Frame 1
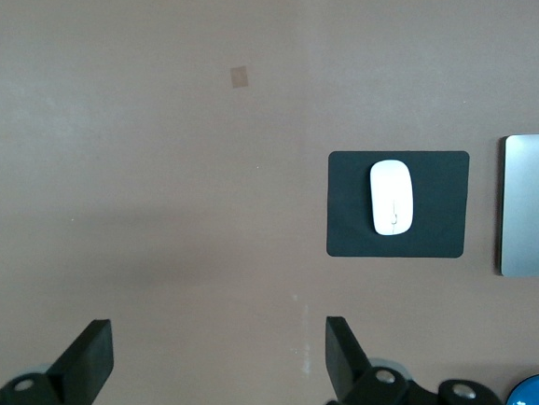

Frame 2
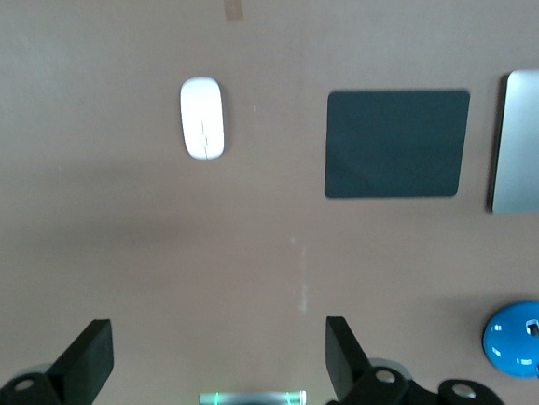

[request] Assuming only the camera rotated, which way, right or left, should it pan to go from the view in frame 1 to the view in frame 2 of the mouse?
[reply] right
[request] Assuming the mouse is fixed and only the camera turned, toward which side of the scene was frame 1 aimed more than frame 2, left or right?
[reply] left
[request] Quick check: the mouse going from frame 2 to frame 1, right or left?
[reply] right
